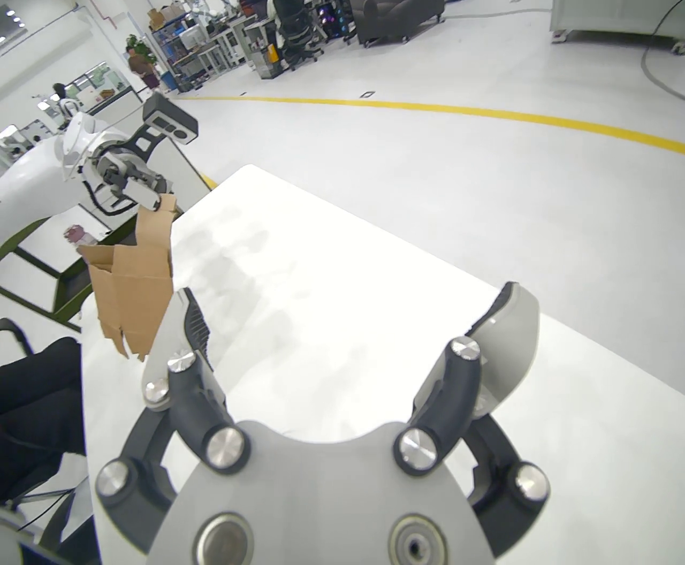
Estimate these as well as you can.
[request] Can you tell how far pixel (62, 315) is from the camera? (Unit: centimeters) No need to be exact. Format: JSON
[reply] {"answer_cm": 79}
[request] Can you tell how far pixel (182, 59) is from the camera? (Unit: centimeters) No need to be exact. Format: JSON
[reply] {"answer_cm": 343}
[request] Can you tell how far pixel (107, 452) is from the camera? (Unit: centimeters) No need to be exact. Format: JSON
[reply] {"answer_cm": 35}
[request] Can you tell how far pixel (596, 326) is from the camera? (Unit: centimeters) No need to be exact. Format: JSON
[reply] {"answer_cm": 73}
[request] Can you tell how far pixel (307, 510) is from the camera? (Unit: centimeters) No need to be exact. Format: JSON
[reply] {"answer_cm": 5}
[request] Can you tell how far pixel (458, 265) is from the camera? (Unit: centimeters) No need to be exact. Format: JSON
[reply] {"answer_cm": 101}
